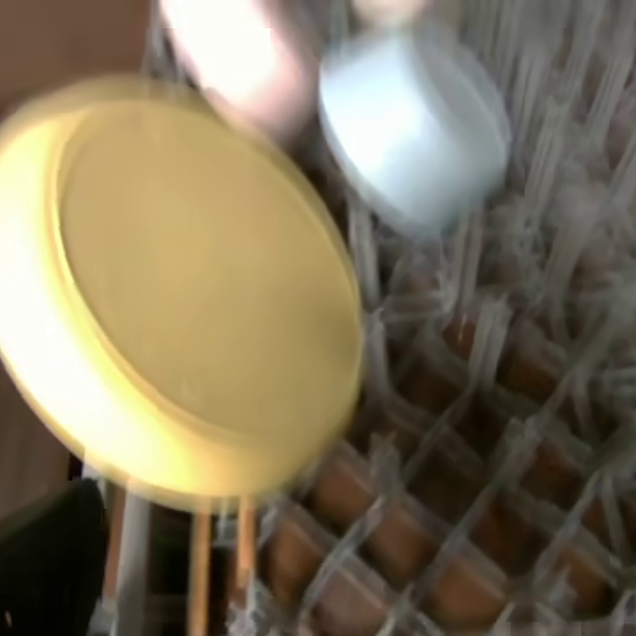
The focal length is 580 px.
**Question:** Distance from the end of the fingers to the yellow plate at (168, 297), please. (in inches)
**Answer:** 5.3 inches

